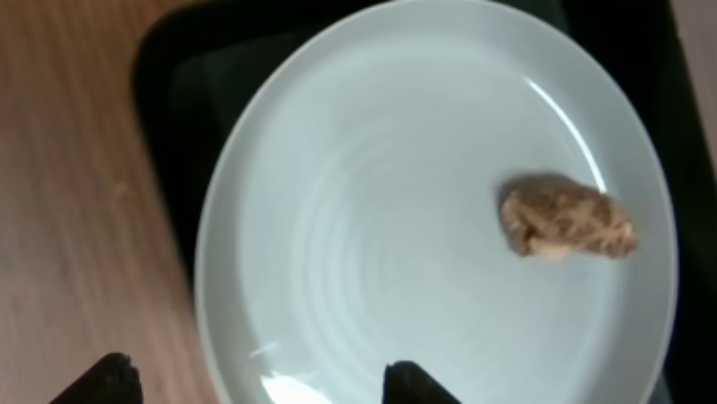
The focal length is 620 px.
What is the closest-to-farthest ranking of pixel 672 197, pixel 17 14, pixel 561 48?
pixel 17 14 < pixel 561 48 < pixel 672 197

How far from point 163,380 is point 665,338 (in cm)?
19.2

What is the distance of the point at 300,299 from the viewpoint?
0.762 ft

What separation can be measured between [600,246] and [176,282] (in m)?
0.162

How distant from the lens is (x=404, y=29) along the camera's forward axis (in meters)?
0.228

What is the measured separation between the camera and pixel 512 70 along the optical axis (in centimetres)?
24.8

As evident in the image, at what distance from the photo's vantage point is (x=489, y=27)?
0.769 feet

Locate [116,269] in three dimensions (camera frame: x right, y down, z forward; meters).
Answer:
(-0.091, 0.025, 0.222)

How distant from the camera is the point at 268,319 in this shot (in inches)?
8.93

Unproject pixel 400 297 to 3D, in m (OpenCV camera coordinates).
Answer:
(0.016, 0.037, 0.248)

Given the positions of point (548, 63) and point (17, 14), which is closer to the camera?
point (17, 14)

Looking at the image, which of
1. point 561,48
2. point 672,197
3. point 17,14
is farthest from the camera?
point 672,197

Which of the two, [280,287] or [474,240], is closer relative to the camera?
[280,287]

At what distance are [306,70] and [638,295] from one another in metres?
0.157

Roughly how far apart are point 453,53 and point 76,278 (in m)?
0.167

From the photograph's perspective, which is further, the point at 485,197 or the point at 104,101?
the point at 485,197

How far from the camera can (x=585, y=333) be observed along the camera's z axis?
26.8cm

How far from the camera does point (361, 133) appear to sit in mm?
236

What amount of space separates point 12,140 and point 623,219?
0.761 ft

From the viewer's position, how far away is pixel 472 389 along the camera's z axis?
259 mm

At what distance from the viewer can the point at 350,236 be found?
9.36 inches

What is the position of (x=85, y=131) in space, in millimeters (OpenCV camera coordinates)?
(-102, -26, 216)

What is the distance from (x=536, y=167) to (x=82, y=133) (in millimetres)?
178
